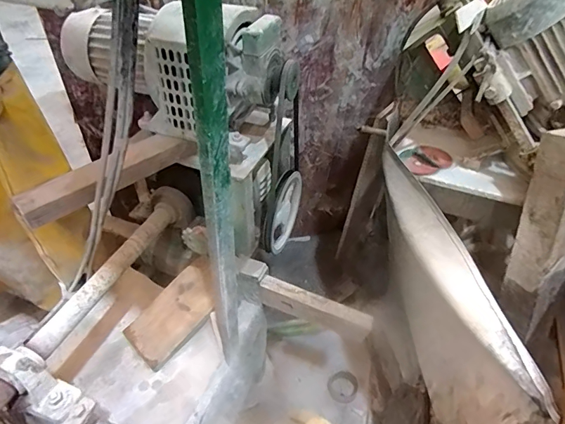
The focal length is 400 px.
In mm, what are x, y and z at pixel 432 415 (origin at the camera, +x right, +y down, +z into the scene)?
(363, 492, 976)

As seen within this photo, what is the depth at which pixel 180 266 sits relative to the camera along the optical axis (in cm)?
100.3

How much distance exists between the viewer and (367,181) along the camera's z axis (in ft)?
4.37

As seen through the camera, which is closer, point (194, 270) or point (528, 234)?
point (528, 234)

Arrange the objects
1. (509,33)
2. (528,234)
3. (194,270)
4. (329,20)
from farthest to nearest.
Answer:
(329,20)
(194,270)
(528,234)
(509,33)

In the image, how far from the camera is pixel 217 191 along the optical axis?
569mm

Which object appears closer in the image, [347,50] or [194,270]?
[194,270]

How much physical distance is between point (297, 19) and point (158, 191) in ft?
1.84

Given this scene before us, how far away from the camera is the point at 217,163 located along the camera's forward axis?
542 millimetres

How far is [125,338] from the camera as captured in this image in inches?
34.79

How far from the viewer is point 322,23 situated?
1050 millimetres

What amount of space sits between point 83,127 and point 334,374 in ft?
3.42

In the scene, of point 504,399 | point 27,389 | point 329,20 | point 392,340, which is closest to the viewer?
point 27,389

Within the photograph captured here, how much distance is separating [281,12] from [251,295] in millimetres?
700

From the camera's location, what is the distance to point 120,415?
0.76m

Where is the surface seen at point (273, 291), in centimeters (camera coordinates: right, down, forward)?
(-2.2, 18.8, 95.3)

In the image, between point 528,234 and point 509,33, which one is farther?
point 528,234

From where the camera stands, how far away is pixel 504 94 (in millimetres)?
754

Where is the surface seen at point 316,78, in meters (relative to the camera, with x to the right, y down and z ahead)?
(0.099, -0.385, 1.165)

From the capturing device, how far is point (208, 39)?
43.8 centimetres

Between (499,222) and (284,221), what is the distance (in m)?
1.06

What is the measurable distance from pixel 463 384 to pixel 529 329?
18.3cm

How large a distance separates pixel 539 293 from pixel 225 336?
25.57 inches
